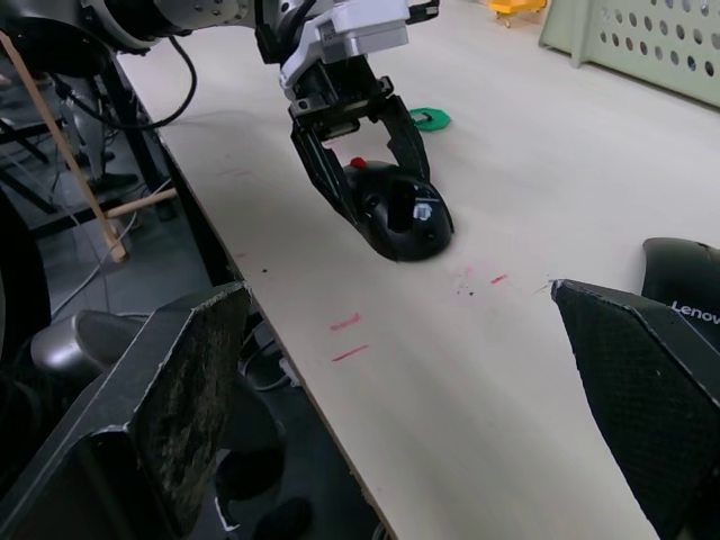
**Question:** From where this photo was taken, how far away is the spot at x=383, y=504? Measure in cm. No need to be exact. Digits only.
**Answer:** 18

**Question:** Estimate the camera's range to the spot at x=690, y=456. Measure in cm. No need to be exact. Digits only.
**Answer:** 6

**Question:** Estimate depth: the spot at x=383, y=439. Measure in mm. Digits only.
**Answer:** 200

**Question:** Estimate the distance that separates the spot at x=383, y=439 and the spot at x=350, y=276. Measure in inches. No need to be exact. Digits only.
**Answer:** 4

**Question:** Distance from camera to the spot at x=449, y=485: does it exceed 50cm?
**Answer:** no

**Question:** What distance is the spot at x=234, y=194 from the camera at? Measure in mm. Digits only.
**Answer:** 361

